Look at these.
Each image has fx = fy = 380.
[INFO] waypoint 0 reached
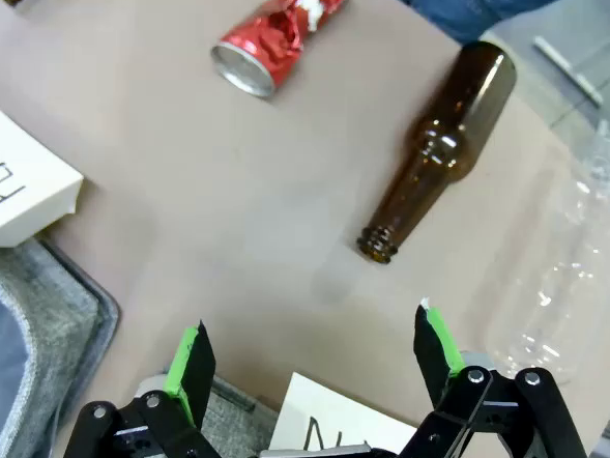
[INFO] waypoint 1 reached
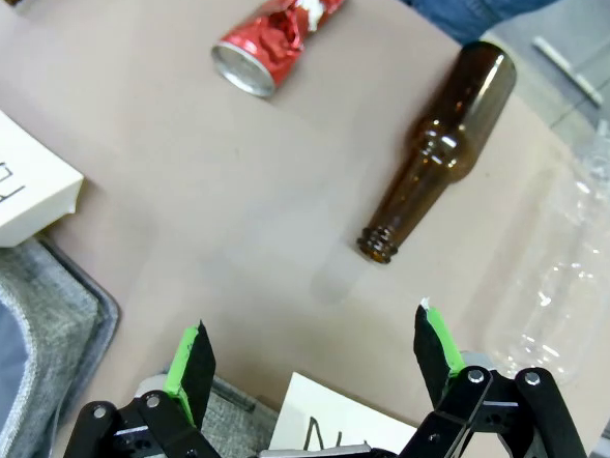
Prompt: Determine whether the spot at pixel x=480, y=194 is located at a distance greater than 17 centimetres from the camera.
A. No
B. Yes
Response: B

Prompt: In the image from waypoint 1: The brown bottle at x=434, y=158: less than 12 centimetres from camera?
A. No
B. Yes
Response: A

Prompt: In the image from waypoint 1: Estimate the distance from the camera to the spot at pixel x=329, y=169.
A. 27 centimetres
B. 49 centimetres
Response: A

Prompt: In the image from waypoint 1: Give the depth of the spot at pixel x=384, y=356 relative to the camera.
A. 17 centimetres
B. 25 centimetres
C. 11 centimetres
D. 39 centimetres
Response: B

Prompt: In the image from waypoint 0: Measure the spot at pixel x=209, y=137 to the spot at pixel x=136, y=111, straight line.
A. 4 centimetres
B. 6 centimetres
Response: B

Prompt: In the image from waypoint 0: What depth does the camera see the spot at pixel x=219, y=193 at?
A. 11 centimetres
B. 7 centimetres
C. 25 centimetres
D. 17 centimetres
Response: C

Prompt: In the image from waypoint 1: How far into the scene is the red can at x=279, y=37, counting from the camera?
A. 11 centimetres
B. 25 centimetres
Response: B

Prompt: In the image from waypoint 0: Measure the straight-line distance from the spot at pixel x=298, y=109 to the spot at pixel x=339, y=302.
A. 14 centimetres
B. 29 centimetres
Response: A

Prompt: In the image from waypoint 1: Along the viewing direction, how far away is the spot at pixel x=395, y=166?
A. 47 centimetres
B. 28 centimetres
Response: B

